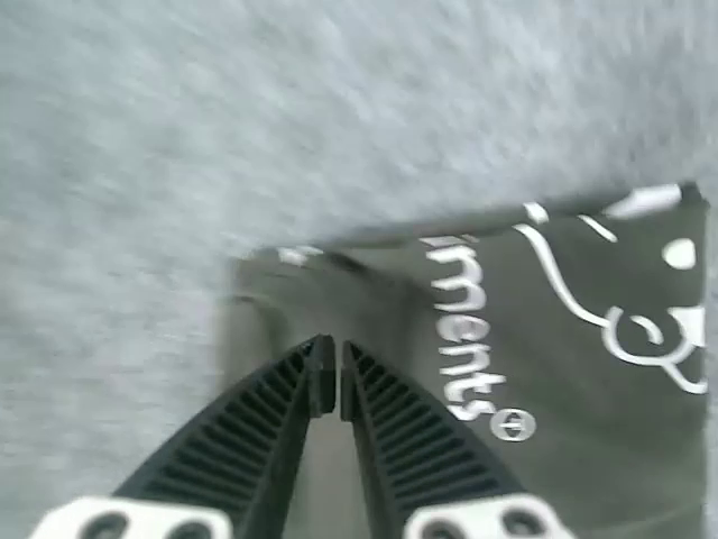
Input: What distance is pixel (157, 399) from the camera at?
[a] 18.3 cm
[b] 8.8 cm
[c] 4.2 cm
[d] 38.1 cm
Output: [a] 18.3 cm
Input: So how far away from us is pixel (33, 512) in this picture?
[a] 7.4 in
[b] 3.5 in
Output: [a] 7.4 in
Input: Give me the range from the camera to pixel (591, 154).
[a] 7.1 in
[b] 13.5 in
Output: [a] 7.1 in
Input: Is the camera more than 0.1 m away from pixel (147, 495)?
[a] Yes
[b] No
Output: [b] No
